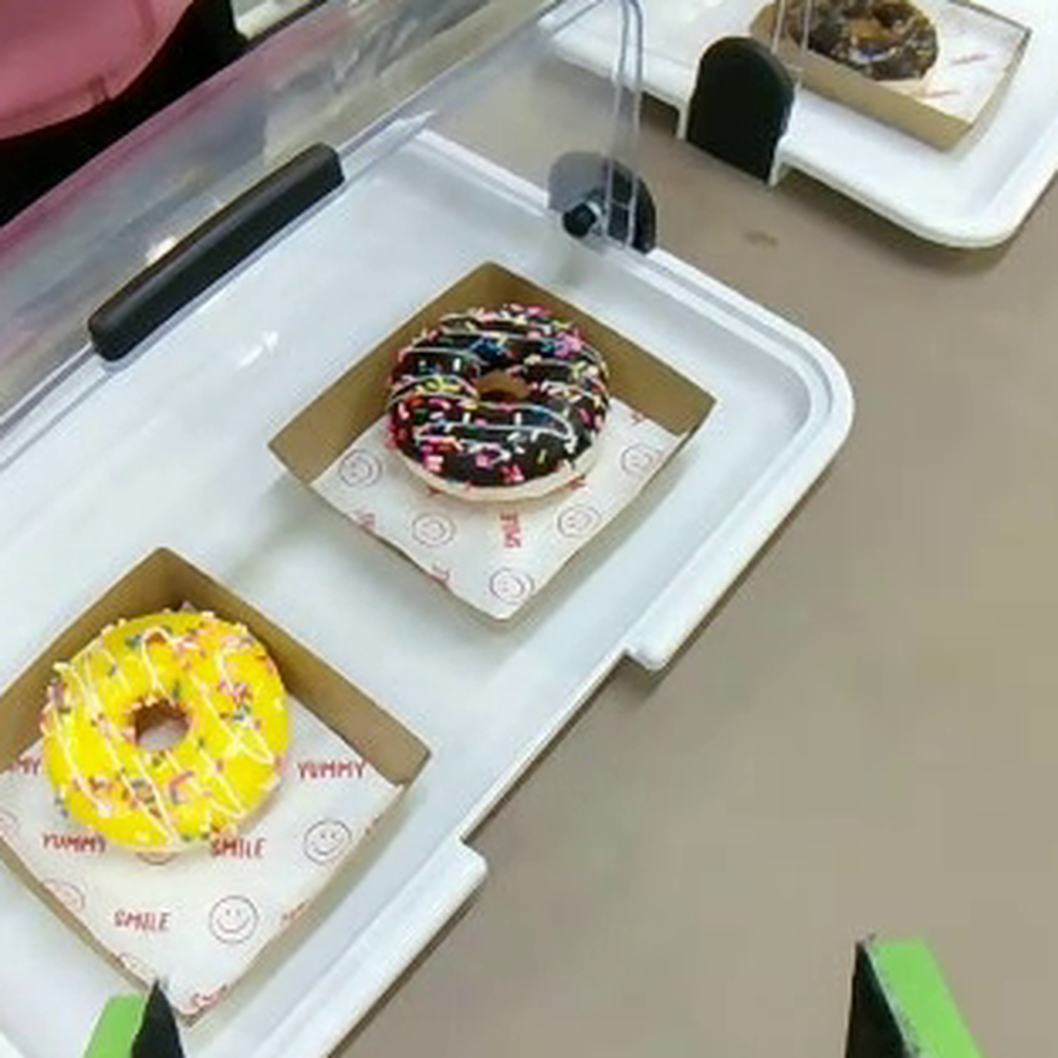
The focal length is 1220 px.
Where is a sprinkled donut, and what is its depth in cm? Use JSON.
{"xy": [501, 390], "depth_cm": 49.7}
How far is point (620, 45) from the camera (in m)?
0.444
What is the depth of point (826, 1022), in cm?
41.8
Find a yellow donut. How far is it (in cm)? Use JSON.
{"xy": [201, 670], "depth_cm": 44.2}
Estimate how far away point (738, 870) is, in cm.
44.6
